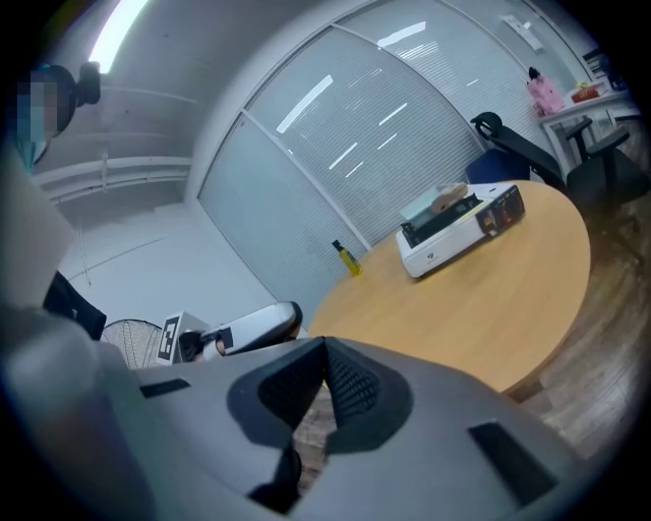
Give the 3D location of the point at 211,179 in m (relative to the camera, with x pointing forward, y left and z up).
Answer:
(1.247, 1.177, 0.818)

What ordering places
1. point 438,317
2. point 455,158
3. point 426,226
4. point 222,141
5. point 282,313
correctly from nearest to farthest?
point 282,313 < point 438,317 < point 426,226 < point 455,158 < point 222,141

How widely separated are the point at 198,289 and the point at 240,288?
388mm

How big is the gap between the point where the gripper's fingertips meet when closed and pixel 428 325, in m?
0.232

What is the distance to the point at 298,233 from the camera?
1.171 meters

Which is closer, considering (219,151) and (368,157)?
(368,157)

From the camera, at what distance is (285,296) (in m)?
1.428

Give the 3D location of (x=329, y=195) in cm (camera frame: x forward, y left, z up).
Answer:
(101.3, -1.8, 44.0)

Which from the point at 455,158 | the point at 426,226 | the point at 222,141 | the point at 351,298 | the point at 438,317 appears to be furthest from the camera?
the point at 222,141

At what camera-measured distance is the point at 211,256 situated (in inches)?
52.23

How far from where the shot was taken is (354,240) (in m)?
1.060

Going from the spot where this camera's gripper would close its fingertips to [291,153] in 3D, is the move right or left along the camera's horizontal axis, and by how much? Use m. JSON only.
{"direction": "left", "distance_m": 0.247}

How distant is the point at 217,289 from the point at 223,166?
1158 mm

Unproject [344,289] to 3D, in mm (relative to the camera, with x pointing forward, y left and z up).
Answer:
(721, -85, -142)

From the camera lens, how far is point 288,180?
1.048 m

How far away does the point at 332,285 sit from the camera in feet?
4.024

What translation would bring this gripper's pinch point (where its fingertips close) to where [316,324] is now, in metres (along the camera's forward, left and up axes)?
(0.487, 0.032, -0.208)

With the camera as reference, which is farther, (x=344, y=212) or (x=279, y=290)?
(x=279, y=290)

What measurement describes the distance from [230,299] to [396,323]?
4.661 ft

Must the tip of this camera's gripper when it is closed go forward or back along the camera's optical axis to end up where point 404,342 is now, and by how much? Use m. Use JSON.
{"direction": "forward", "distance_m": 0.133}

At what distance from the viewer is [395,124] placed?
74.7cm

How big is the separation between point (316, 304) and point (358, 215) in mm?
837

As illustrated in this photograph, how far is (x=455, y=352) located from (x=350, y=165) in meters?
1.064

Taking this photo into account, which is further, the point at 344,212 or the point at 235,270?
the point at 235,270

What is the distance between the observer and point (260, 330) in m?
0.104

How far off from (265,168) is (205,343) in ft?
4.228

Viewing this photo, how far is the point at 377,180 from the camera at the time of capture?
35.50 inches
